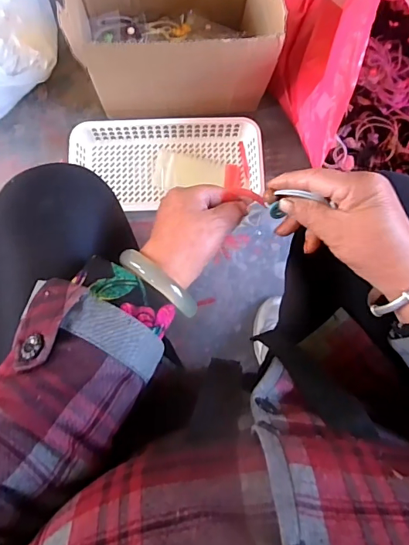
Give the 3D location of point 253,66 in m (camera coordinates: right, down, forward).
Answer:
(0.060, -0.251, 0.503)

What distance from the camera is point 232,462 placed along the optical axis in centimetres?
26.3

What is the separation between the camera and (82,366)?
1.025 ft

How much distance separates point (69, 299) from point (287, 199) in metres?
0.183

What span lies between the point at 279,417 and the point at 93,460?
0.129 m

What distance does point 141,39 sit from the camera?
1.833 ft

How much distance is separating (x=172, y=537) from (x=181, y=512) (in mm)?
12

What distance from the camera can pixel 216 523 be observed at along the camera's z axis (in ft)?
0.754

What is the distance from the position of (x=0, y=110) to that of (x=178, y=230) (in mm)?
415

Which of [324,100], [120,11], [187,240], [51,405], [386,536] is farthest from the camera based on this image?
[120,11]

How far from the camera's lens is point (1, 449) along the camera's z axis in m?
0.292

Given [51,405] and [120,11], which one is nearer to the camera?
[51,405]

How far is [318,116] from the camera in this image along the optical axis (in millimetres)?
459

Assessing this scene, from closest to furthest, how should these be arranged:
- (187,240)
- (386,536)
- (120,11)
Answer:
(386,536) → (187,240) → (120,11)

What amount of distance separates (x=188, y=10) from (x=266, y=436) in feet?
1.814

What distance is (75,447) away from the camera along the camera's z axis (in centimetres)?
31.1

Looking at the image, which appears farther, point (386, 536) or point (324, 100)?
point (324, 100)

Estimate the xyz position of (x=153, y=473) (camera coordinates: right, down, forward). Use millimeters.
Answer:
(-28, 105, 264)

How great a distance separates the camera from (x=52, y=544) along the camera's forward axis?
24.7 centimetres

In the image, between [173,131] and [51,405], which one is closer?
[51,405]

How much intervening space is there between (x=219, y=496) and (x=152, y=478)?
0.040 metres

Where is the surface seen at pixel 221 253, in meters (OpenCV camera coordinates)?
(0.031, -0.044, 0.832)

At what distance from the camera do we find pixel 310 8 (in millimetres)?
574
